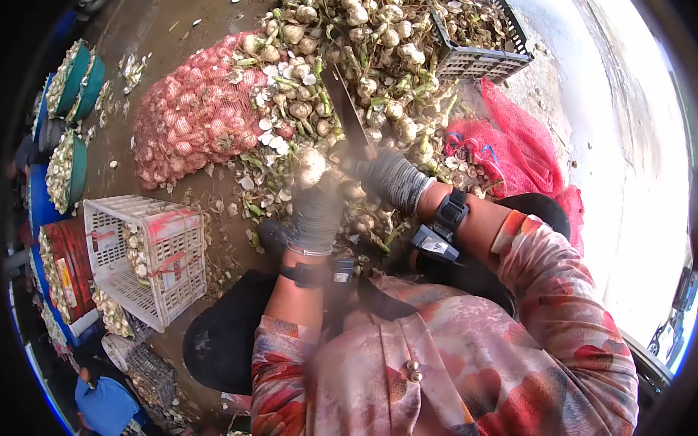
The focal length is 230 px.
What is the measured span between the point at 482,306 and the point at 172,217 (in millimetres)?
757

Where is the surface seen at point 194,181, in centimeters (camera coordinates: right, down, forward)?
(-54.6, -13.0, 68.5)

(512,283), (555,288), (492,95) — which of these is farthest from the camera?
(492,95)

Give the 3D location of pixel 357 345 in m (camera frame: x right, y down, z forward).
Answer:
(0.009, 0.135, 0.220)

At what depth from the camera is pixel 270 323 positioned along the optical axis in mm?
295

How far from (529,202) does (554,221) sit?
0.192ft

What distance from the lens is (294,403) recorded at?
19.1 centimetres

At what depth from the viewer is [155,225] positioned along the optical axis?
0.457 m

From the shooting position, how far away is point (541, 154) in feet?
1.787

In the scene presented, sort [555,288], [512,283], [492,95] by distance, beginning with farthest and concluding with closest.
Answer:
1. [492,95]
2. [512,283]
3. [555,288]

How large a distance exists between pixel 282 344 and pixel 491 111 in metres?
0.805

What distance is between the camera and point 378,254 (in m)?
0.682

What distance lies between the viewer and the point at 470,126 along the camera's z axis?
0.564 m

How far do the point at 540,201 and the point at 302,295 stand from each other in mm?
410

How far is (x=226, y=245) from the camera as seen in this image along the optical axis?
706 mm

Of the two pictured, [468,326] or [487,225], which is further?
[487,225]

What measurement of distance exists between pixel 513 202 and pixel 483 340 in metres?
0.265

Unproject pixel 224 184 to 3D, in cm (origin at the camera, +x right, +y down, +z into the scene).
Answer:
(-40.4, -10.9, 67.5)

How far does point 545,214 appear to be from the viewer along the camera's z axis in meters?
0.267

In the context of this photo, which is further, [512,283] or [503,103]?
[503,103]

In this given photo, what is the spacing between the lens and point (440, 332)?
20.2cm

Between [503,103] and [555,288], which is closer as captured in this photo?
[555,288]

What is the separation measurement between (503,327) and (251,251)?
71.0 centimetres
